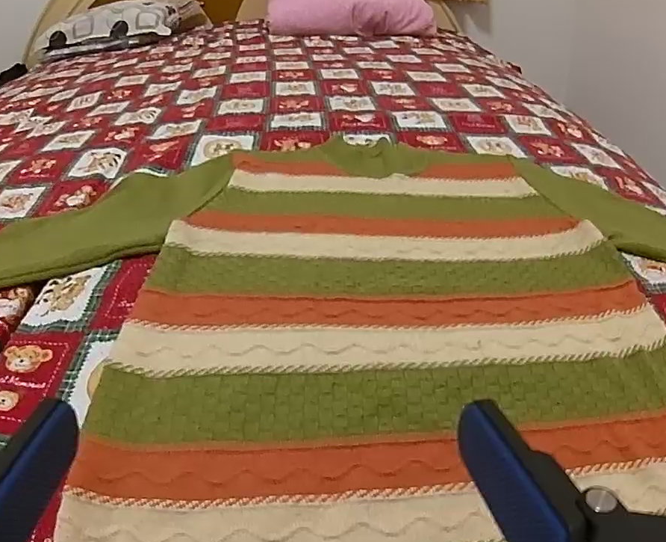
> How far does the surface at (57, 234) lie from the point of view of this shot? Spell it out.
three hundred ninety-eight millimetres
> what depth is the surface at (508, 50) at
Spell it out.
one thousand eight hundred twenty millimetres
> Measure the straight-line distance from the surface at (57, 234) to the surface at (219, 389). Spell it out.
two hundred seventy-three millimetres
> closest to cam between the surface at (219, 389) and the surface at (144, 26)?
the surface at (219, 389)
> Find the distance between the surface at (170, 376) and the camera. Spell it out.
two hundred sixty-three millimetres
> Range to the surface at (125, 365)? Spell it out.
two hundred sixty-three millimetres
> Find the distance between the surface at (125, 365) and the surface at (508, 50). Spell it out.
two thousand one hundred fourteen millimetres
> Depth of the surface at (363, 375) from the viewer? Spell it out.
two hundred sixty-eight millimetres
